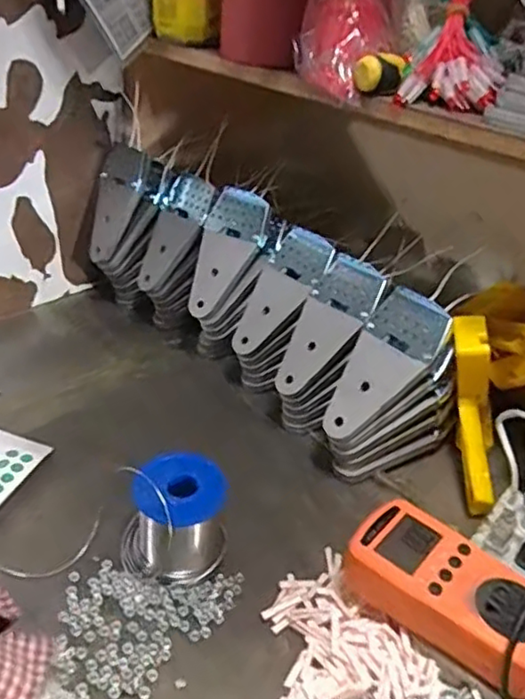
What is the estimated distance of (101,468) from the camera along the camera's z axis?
54.9 centimetres

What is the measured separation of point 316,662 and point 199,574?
0.321 feet

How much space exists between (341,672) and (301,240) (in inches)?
15.16

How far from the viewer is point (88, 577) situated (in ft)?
1.491

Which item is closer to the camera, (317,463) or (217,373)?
(317,463)

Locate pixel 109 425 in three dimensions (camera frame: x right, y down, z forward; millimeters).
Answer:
(-140, 69, 592)

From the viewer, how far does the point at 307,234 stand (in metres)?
0.635

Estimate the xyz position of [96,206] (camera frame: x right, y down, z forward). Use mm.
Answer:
(-194, -168, 733)

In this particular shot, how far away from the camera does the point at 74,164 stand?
2.328ft

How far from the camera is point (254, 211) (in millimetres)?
649

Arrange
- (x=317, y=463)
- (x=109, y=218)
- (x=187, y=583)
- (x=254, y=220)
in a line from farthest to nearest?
(x=109, y=218) → (x=254, y=220) → (x=317, y=463) → (x=187, y=583)

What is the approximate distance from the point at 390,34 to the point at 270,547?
420 millimetres

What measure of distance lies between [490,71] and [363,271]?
0.202 metres

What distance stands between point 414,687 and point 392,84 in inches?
16.49

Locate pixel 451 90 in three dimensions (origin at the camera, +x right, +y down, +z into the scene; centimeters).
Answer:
(14.1, -19.3, 45.7)

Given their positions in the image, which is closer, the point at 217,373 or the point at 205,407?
the point at 205,407

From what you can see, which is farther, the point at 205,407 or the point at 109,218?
the point at 109,218

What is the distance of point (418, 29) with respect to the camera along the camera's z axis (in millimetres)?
511

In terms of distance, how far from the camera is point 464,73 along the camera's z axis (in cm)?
44.7

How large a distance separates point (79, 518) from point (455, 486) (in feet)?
1.053

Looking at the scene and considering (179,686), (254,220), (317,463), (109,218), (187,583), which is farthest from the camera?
(109,218)

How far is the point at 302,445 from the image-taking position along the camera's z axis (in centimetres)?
59.3

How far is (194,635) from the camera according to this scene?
428 millimetres
